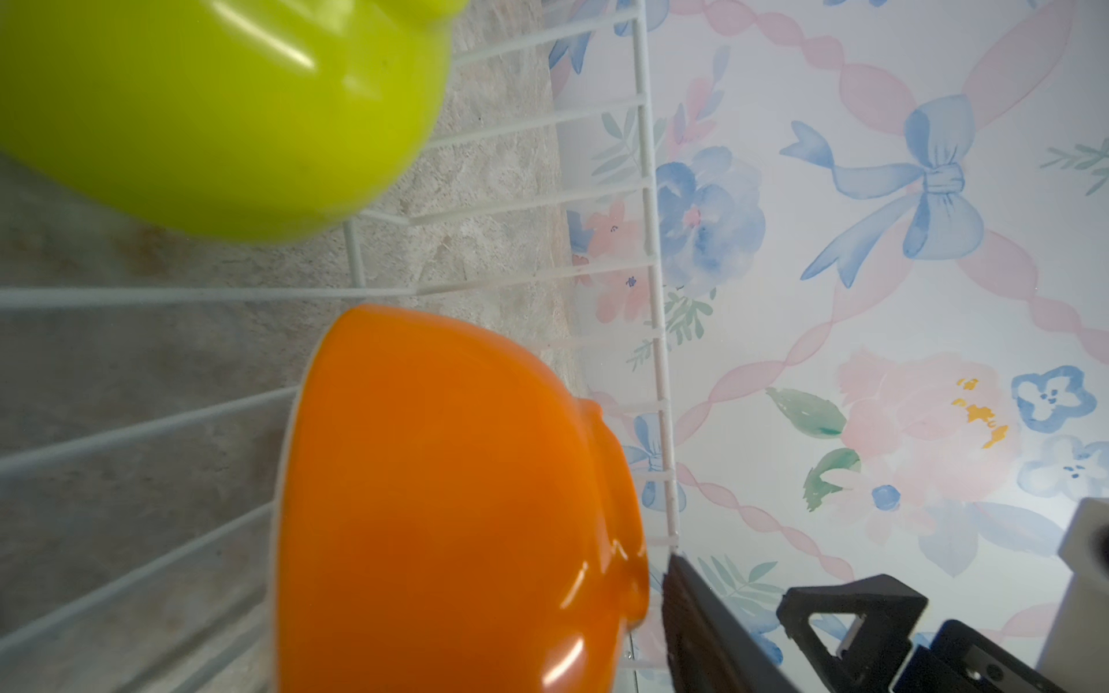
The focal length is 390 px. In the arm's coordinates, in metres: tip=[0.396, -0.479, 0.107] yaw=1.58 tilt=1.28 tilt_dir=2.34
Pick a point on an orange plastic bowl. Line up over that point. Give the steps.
Orange plastic bowl: at (425, 612)
Spot straight below the gripper: (542, 580)
Offset right in the picture ≈ -0.032 m
Offset up in the picture ≈ 0.001 m
Picture right, in the arm's axes = (cos(yaw), sin(yaw)) = (cos(1.58), sin(1.58)) = (-0.009, 1.000)
Picture up, in the arm's axes = (-sin(yaw), cos(yaw)) = (-1.000, -0.009)
Move = offset right × picture right + offset up × picture up = -0.032 × (-0.009, 1.000) + 0.001 × (-1.000, -0.009) = (-0.001, -0.032) m
Goal = tip + move = (0.396, -0.479) + (-0.001, -0.032) = (0.395, -0.511) m
Distance to move = √((-0.001)² + (-0.032)²) = 0.032 m
Lined up already (within 0.02 m)? 0.032 ≥ 0.02, so no
